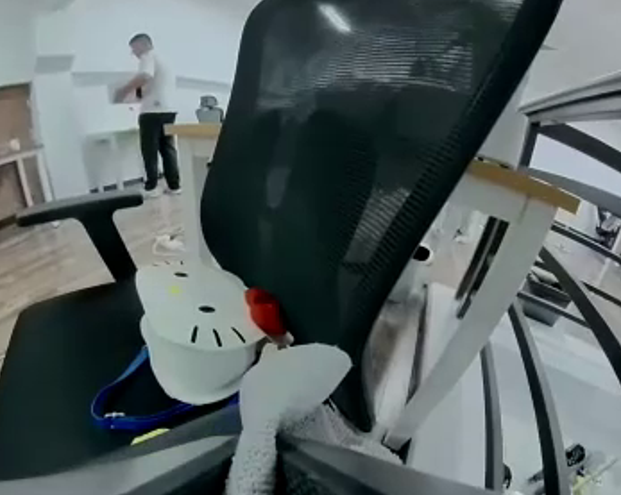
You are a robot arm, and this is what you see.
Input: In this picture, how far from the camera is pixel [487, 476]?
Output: About 40.8 centimeters.
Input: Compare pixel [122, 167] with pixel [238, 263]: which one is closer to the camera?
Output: Pixel [238, 263].
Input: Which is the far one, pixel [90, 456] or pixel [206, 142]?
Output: Pixel [206, 142].
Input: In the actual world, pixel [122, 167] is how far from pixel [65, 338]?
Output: About 361.9 centimeters.
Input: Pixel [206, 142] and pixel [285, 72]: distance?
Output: About 27.4 centimeters.
